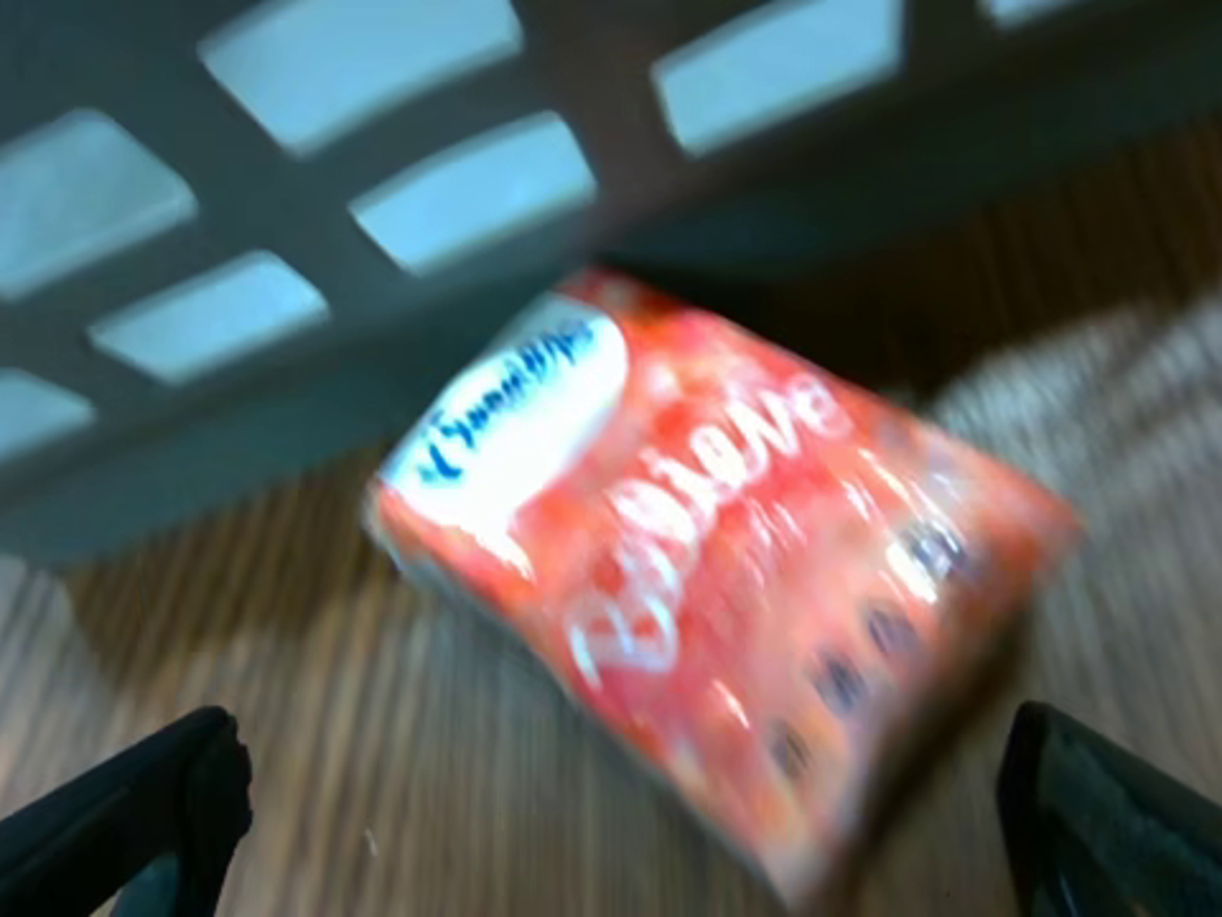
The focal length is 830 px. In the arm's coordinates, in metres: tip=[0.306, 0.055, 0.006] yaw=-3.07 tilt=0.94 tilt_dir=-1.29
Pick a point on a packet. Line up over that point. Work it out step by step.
Packet: at (757, 559)
Where the gripper would land: (662, 772)
Error right in the image ≈ 0.019 m
Error up in the image ≈ 0.018 m
Image right, in the arm's axes = (cos(yaw), sin(yaw)) = (cos(-3.07), sin(-3.07)) = (-0.997, -0.072)
Image up, in the arm's axes = (-sin(yaw), cos(yaw)) = (0.072, -0.997)
Move = error right × image right + error up × image up = 0.019 × (-0.997, -0.072) + 0.018 × (0.072, -0.997) = (-0.018, -0.019) m
Goal = tip + move = (0.306, 0.055) + (-0.018, -0.019) = (0.288, 0.036) m
Length of the move = √((-0.018)² + (-0.019)²) = 0.026 m
Lined up to begin with (within 0.02 m)? 0.026 ≥ 0.02, so no
